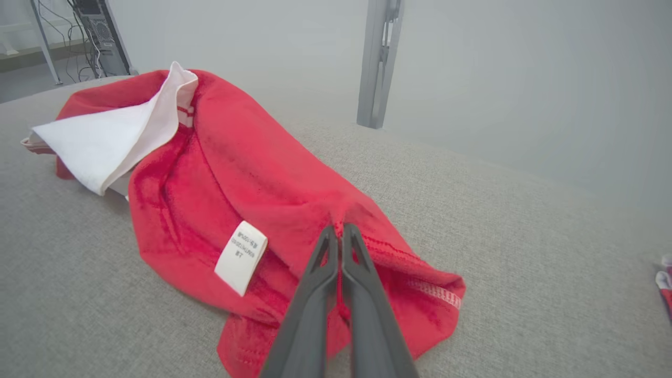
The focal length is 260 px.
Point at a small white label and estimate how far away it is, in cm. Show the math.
Pixel: (245, 245)
Edges: (228, 283), (254, 228)
Span in the image = sqrt((254 - 228)^2 + (283 - 228)^2) = 61 px
True span: about 3.1 cm
Depth = focal length * true span / span in the image = 260 * 3.1 / 61 = 13.2 cm
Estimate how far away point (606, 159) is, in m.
0.475
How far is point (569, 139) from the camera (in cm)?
48.7
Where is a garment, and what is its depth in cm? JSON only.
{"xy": [232, 172], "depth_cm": 17.0}
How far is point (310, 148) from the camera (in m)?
0.302
